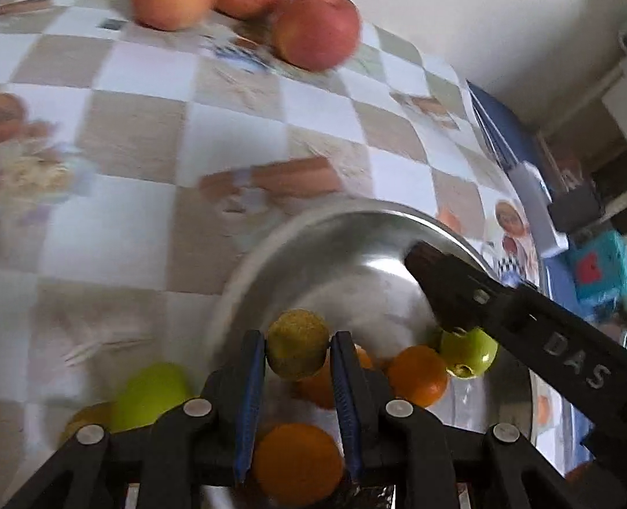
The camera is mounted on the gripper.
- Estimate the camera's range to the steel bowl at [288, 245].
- 164 mm.
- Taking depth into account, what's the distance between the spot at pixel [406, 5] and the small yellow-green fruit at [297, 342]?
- 440 mm.
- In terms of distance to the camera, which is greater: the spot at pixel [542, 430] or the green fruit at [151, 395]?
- The spot at pixel [542, 430].
